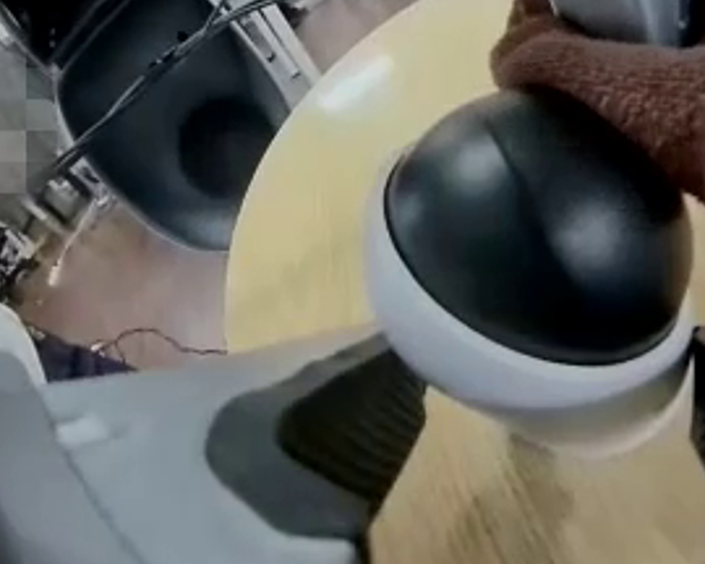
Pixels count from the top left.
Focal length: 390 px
estimated depth of pixel <278, 317> - 287 millimetres.
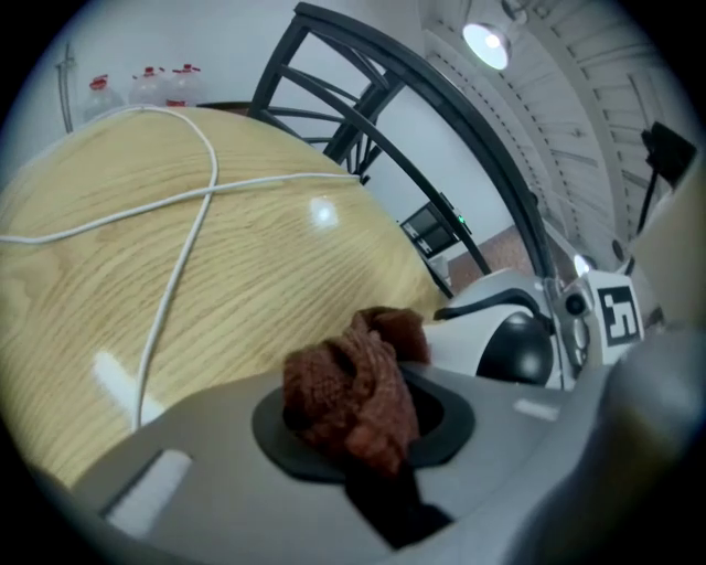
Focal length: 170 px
estimated depth of the bunched reddish-brown cloth at <346, 386> - 71 millimetres.
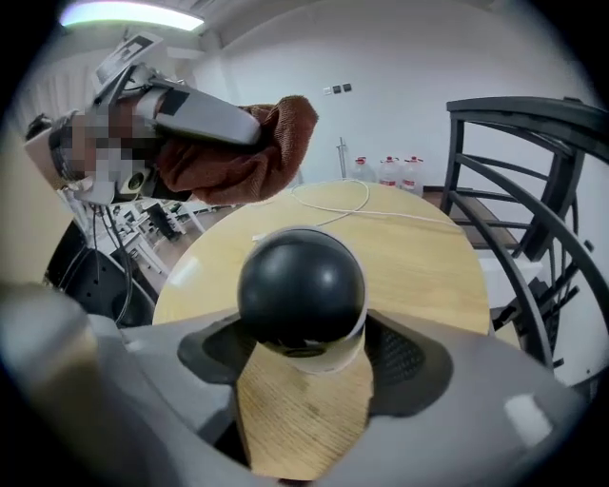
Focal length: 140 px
estimated depth of pixel <359, 118> - 1313 millimetres.
